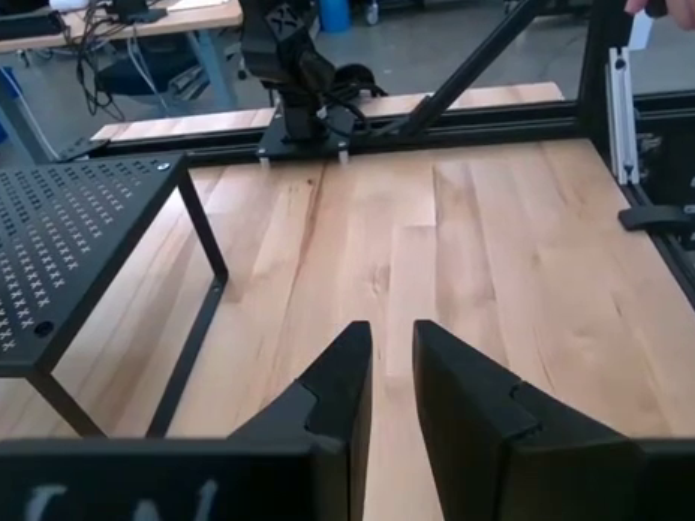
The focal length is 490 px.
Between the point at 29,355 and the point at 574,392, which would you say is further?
the point at 574,392

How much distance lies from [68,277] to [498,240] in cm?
37.2

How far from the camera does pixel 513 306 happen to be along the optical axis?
412mm

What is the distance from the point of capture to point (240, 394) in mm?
381

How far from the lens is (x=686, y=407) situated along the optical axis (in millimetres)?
323

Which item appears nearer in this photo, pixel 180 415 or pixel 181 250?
pixel 180 415

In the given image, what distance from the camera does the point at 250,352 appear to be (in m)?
0.413

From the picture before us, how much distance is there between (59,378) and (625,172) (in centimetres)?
60.1

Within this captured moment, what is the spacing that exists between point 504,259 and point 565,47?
3236 millimetres

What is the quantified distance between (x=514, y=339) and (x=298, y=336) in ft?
0.585

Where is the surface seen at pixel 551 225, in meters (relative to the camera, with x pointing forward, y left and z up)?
(0.489, -0.207, 0.036)

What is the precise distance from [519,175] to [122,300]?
45.7 cm

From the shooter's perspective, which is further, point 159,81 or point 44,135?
point 44,135

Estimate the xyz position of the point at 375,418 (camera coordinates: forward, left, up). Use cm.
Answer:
(34.9, -2.0, -11.4)

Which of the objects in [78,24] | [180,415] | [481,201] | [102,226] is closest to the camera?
[102,226]

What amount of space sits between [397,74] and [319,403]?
3.235 m

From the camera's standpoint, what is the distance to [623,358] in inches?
14.12

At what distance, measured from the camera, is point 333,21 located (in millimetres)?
3773

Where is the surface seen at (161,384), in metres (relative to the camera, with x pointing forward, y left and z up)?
(0.399, 0.154, -0.102)

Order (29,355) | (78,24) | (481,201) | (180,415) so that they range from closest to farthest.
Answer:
(29,355)
(180,415)
(481,201)
(78,24)

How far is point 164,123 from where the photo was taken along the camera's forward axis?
0.827m

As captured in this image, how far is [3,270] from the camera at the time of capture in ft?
1.017

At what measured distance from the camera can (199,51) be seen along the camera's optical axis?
235.5 cm
